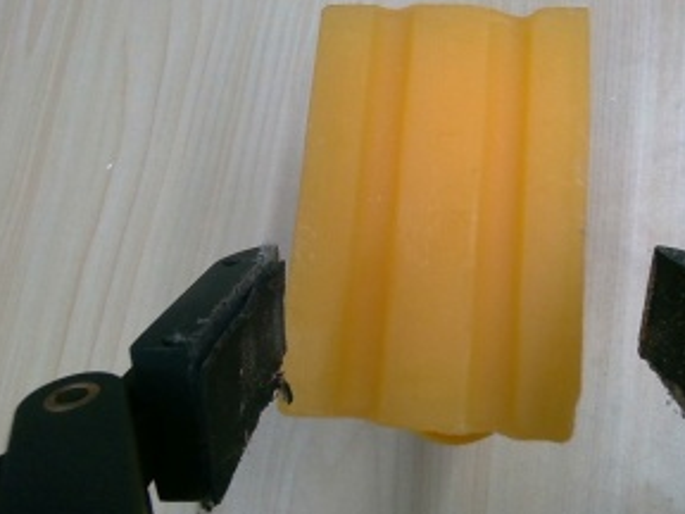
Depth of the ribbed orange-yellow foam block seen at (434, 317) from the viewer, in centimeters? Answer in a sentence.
The ribbed orange-yellow foam block seen at (434, 317) sits 12 cm from the camera.
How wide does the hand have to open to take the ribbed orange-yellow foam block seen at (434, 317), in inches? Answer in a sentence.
From the image, the width of the ribbed orange-yellow foam block seen at (434, 317) is estimated at 3 in.
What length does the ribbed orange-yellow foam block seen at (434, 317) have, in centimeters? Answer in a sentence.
Along its longest axis, the ribbed orange-yellow foam block seen at (434, 317) measures 10 cm.
